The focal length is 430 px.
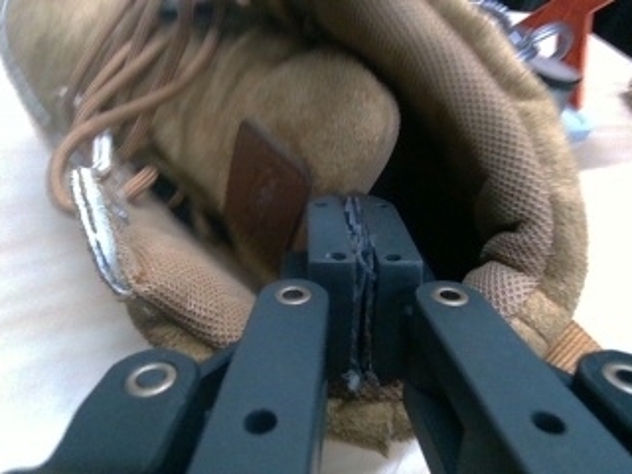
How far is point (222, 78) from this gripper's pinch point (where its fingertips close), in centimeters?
7.4

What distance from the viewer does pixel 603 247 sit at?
1.014 ft

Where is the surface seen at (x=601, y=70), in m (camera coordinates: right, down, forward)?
(0.384, -0.225, 0.569)

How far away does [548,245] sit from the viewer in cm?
9.8

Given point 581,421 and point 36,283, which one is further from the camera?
point 36,283

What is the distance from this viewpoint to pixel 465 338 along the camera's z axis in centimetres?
6.5

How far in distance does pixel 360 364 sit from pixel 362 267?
2.0cm

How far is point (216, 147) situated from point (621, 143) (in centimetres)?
45.4

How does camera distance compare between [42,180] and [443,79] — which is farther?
[42,180]

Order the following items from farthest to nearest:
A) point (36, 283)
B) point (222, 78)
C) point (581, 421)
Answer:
point (36, 283), point (222, 78), point (581, 421)

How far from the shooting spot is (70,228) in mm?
223

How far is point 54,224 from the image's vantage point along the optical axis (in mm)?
222

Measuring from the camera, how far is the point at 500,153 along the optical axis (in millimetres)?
98

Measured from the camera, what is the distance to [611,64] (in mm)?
594

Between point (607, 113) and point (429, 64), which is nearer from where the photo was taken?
point (429, 64)

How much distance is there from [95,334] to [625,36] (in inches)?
64.82

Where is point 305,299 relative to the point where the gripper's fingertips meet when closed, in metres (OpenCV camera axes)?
(-0.008, 0.016, -0.032)

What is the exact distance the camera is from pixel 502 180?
9.9cm

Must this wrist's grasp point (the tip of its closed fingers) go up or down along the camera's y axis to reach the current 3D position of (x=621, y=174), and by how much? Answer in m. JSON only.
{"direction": "up", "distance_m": 0.052}

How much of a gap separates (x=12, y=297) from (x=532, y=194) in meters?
0.212

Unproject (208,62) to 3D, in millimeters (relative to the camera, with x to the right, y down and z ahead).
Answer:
(-37, -61, 148)

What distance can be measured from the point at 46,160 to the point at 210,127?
0.513ft

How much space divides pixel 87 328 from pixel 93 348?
0.41 inches

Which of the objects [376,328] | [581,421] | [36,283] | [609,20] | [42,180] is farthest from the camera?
[609,20]

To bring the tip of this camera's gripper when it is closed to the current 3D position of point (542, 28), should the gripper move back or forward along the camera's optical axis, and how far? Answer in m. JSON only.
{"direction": "forward", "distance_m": 0.248}

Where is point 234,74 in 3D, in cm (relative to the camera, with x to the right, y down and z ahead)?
(-2.8, -5.5, 14.4)

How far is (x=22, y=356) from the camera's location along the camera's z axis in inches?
6.96
